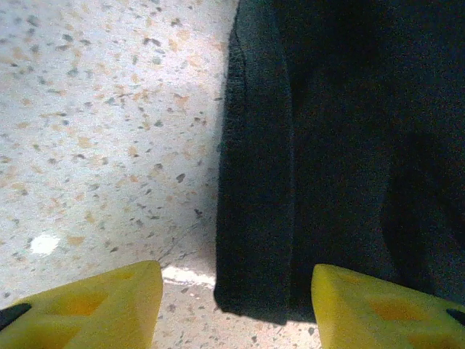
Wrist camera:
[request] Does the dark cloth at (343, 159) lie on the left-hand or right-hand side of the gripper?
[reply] From what I can see, right.
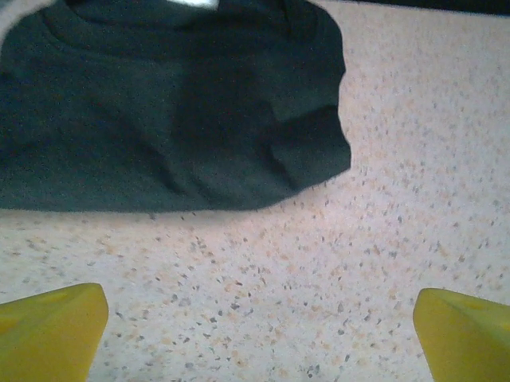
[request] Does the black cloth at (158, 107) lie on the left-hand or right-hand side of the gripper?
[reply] From what I can see, left.
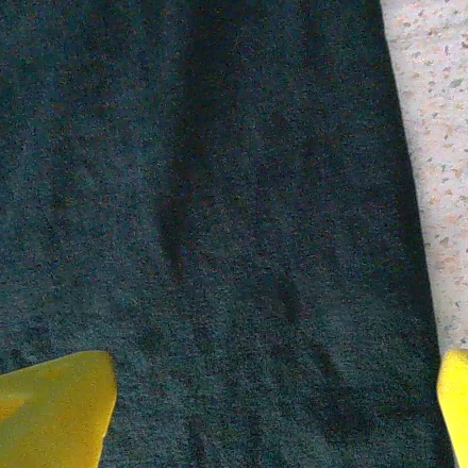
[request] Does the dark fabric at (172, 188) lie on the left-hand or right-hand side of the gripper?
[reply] From what I can see, left.
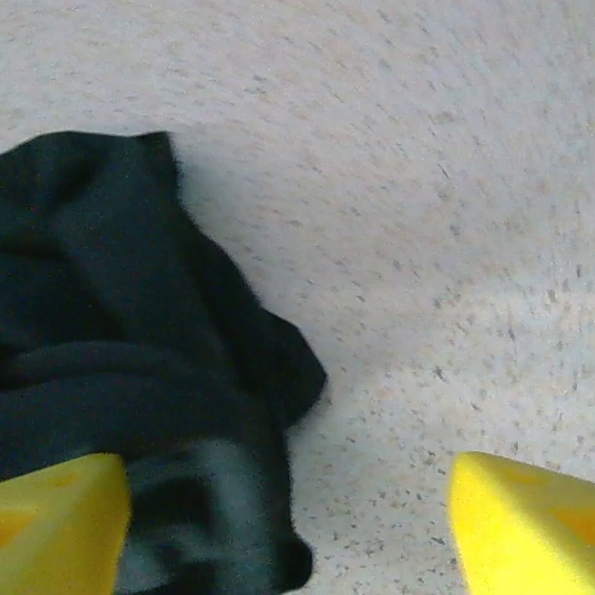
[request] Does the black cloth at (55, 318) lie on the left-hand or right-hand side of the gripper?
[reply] From what I can see, left.
